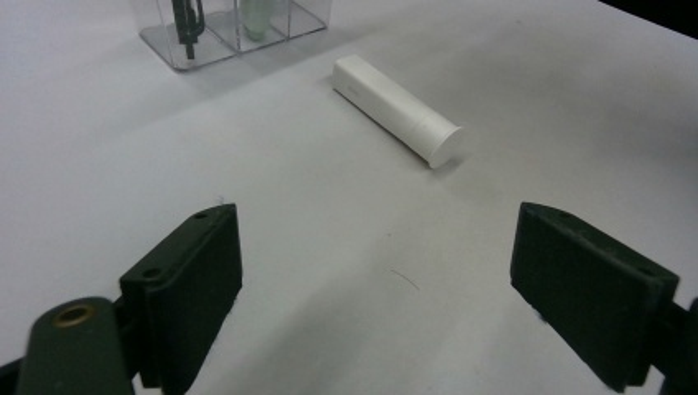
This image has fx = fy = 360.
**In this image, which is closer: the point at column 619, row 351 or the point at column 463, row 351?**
point at column 619, row 351

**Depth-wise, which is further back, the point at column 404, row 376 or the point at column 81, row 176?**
point at column 81, row 176

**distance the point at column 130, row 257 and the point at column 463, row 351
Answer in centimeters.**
13.8

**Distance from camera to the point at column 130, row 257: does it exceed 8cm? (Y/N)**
Y.

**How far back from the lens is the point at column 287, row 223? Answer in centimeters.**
16.5

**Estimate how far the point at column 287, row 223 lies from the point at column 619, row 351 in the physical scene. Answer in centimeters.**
12.7

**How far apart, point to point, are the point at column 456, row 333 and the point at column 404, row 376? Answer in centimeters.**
2.9

